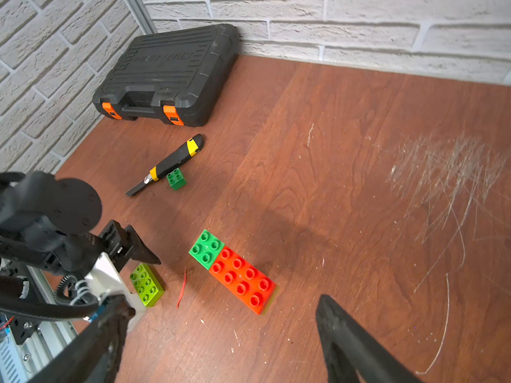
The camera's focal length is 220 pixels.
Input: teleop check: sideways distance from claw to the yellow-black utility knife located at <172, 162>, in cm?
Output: Maybe 11.6 cm to the left.
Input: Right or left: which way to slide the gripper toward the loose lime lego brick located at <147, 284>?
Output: Left, I think.
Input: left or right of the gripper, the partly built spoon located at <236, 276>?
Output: Right, judging by the image.
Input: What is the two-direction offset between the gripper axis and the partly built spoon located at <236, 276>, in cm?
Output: The in-plane displacement from the gripper axis to the partly built spoon located at <236, 276> amounts to 1.2 cm to the right and 8.9 cm down.
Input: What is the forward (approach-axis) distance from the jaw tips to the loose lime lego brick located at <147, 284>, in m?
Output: The loose lime lego brick located at <147, 284>: 0.199 m.
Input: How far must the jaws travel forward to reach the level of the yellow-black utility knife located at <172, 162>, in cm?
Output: 38.8 cm more.
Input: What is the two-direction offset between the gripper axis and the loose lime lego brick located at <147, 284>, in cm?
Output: The alignment correction needed for the loose lime lego brick located at <147, 284> in the gripper frame is 13.1 cm to the left and 22.0 cm down.
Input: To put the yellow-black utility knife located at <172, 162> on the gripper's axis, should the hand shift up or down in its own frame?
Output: To aim directly at the yellow-black utility knife located at <172, 162>, the end effector must shift, in its own frame, down.
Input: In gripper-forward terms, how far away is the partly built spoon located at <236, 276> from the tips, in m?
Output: Approximately 0.097 m.
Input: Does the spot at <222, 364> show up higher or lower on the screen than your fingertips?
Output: The spot at <222, 364> is lower in the shot.
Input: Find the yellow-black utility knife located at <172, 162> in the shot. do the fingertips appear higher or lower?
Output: In the shot, the fingertips appear lower than the yellow-black utility knife located at <172, 162>.
